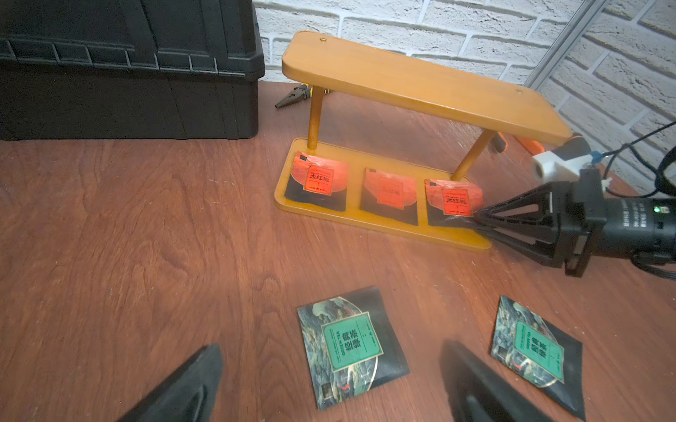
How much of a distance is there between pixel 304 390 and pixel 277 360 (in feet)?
0.11

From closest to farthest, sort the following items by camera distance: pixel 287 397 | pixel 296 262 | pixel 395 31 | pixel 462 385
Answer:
pixel 462 385, pixel 287 397, pixel 296 262, pixel 395 31

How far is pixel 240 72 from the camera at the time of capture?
0.28 meters

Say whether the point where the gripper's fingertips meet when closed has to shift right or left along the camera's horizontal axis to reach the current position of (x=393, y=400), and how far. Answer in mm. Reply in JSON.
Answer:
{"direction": "right", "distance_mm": 53}

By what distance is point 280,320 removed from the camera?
23.0cm

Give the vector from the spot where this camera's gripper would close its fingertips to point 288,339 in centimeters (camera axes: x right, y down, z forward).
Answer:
(-4.2, 5.8, 12.8)

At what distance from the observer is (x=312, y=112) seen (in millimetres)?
327

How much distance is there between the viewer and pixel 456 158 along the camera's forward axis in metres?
0.44

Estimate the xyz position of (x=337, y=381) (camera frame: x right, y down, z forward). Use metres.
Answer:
(0.004, 0.134, 0.207)

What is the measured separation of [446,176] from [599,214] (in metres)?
0.19

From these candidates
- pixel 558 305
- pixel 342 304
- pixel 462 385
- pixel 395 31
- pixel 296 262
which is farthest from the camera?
pixel 395 31

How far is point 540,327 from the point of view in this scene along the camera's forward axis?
10.48 inches

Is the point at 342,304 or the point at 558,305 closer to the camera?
the point at 342,304

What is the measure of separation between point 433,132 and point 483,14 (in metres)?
0.29

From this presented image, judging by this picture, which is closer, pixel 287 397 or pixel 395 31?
pixel 287 397

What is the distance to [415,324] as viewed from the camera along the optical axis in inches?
9.83

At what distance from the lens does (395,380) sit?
0.712ft

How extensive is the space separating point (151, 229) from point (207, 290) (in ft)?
0.32

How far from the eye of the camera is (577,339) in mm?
266

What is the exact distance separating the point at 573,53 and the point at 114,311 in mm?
1012

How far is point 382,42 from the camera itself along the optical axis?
0.51 meters

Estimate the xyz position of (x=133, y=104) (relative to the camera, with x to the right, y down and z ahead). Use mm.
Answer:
(-242, -129, 288)

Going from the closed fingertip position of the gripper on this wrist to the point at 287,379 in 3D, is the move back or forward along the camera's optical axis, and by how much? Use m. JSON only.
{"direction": "forward", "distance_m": 0.109}

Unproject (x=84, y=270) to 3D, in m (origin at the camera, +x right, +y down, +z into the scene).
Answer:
(-0.240, 0.048, 0.228)

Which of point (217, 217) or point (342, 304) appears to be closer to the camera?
point (342, 304)

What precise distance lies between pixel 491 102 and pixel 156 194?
0.39 metres

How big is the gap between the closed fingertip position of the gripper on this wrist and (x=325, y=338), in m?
0.14
